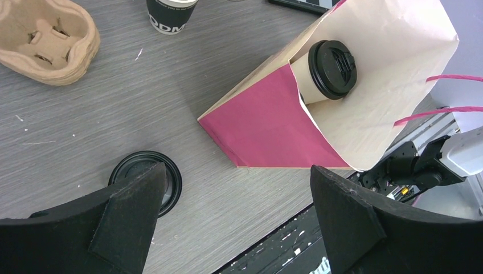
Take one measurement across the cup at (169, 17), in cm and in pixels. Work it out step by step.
True size ≈ 6.5 cm
Edge pixels: (149, 17), (189, 17)
Size in the image = 189 − 149 = 40 px
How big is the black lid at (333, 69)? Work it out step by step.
True size ≈ 8.4 cm
Edge pixels: (324, 40), (342, 97)
Size in the image = √((342 − 324)² + (97 − 40)²) = 60 px
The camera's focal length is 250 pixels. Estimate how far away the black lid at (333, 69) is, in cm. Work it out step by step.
Distance = focal length × true size ÷ size in the image = 250 × 8.4 ÷ 60 = 35.0 cm
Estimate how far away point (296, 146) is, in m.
0.240
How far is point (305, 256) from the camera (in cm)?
46.2
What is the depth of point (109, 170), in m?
0.364
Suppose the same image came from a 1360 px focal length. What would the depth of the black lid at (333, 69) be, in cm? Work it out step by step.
Distance = focal length × true size ÷ size in the image = 1360 × 8.4 ÷ 60 = 190.4 cm
